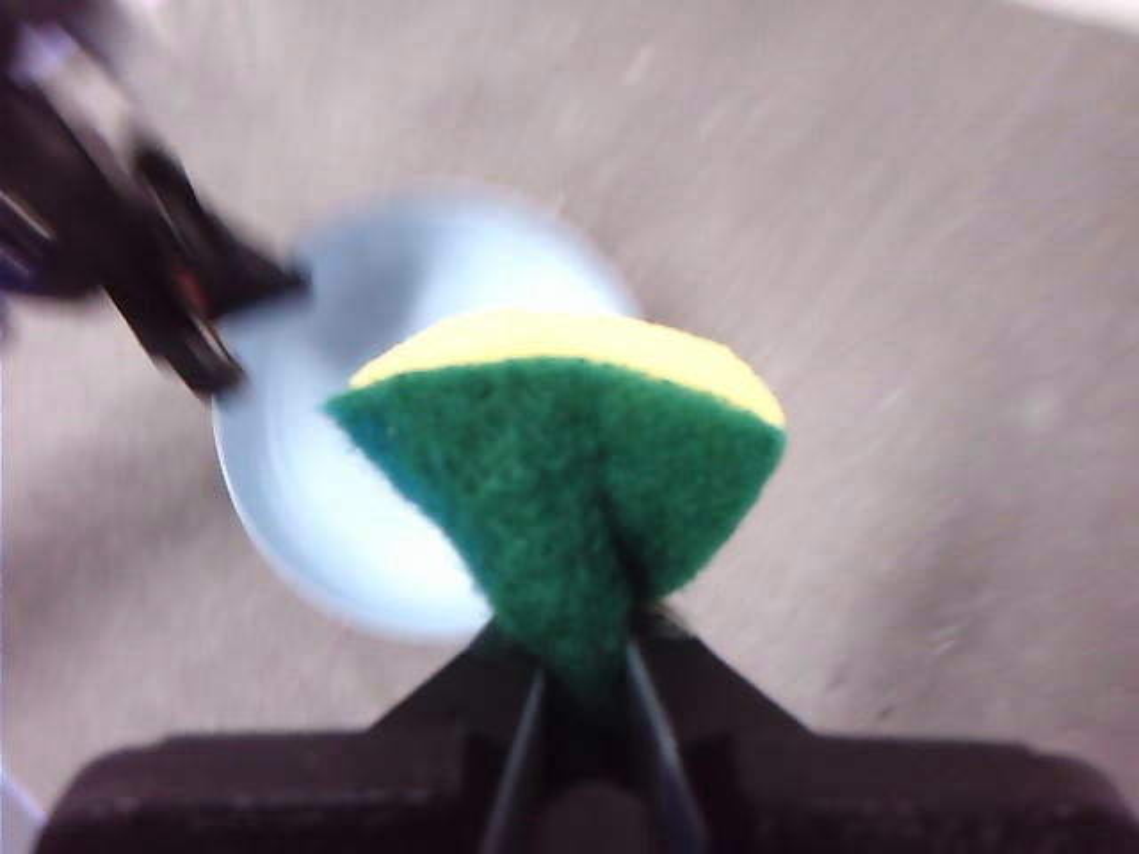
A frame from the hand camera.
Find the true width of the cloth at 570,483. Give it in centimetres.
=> Best guess: 5.2 centimetres.
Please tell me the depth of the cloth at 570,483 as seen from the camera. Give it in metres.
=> Its depth is about 0.100 metres.
